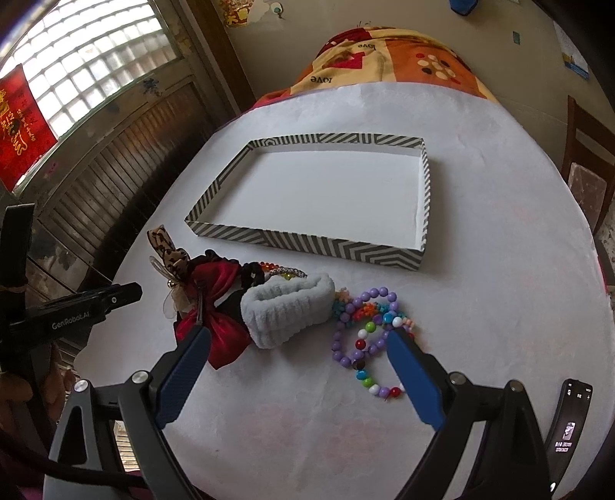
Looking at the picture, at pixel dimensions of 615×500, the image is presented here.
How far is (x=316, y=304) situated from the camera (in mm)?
193

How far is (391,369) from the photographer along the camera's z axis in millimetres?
182

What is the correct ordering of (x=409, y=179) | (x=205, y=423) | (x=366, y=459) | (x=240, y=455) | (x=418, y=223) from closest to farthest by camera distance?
(x=366, y=459) < (x=240, y=455) < (x=205, y=423) < (x=418, y=223) < (x=409, y=179)

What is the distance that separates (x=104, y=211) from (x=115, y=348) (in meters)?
0.34

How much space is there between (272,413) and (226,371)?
6.8 centimetres

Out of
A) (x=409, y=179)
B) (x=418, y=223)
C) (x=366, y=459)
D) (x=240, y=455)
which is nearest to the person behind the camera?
(x=366, y=459)

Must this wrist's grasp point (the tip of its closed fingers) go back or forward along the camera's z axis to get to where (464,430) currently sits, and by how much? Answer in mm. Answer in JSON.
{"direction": "back", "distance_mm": 88}

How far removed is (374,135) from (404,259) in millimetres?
233

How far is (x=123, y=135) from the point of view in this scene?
1.349 ft

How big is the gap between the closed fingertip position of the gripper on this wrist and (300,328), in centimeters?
7.6

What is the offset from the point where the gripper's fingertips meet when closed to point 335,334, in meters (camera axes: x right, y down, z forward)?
(0.034, 0.029, 0.077)

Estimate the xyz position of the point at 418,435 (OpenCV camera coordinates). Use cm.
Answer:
(10.4, 14.8, 14.1)

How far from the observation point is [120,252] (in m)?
0.48

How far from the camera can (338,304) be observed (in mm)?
212

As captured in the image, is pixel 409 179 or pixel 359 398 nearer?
pixel 359 398

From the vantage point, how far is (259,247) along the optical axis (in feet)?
0.99

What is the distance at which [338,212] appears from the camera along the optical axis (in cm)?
29.9

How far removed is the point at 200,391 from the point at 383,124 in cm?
51.5

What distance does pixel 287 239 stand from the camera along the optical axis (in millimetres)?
265

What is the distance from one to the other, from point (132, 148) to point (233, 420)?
0.64 meters

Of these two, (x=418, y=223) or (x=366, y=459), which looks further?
(x=418, y=223)

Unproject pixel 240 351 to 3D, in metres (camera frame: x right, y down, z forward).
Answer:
(-0.052, 0.081, 0.202)

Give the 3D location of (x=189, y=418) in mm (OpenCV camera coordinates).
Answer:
(-120, 173, 200)

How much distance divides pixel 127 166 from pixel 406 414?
2.346ft

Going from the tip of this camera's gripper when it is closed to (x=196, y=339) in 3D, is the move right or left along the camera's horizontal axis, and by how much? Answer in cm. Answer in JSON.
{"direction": "left", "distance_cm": 4.7}

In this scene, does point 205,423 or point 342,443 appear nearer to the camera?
point 342,443

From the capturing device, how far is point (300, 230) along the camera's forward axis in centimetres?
30.0
